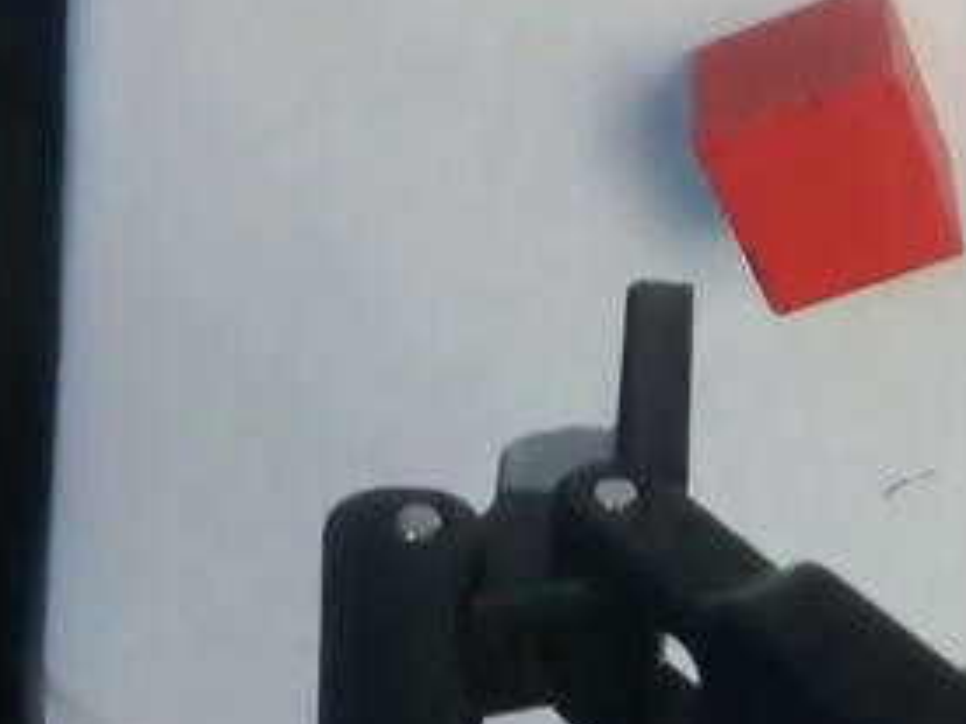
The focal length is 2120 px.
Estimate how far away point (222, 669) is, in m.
0.63
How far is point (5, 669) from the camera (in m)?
1.37
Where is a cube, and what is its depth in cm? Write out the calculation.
Position in the image: (827, 148)
Endpoints: (771, 18), (875, 285)
Apparent span = √((875 - 771)² + (285 - 18)²) = 287 px
Actual span ≈ 7.0 cm
Distance from the camera = focal length · actual span / apparent span = 2120 · 7.0 / 287 = 51.7 cm
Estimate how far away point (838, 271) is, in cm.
49.4
